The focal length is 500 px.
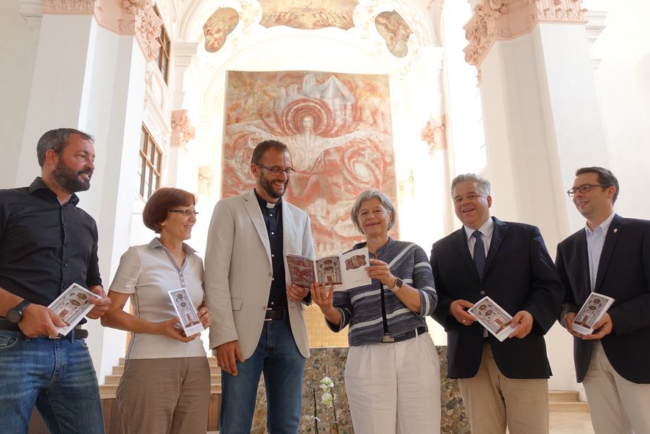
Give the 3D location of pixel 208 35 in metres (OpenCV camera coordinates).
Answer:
(-3.78, -5.86, 16.30)

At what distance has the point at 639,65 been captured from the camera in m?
10.2

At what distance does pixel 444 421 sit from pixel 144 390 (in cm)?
234

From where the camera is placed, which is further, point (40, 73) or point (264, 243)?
point (40, 73)

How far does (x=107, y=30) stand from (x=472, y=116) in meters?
9.39

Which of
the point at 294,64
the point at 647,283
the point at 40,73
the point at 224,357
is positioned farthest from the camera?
the point at 294,64

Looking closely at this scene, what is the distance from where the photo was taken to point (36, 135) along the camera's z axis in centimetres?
778

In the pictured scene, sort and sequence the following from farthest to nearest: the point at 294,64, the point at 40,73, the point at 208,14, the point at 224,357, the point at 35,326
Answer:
the point at 294,64 → the point at 208,14 → the point at 40,73 → the point at 224,357 → the point at 35,326

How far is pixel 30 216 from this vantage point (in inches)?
89.7

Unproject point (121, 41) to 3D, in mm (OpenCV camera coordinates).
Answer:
(-3652, -3152, 9004)

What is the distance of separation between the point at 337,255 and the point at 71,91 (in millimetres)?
7134

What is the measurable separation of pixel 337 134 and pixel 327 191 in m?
2.08

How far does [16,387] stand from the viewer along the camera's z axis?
2.05 meters

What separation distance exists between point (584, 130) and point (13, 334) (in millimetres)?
8425

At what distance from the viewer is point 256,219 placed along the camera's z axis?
2.85m

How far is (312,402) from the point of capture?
3.89 m

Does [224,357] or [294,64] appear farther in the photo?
[294,64]

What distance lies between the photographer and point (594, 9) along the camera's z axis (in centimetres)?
1041

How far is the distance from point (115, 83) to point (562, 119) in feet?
24.7

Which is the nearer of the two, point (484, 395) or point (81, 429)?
point (81, 429)

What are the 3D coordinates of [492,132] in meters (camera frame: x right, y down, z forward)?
(3.02, -1.53, 9.21)

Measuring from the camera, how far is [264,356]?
2.64 m

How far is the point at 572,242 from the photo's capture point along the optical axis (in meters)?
3.40
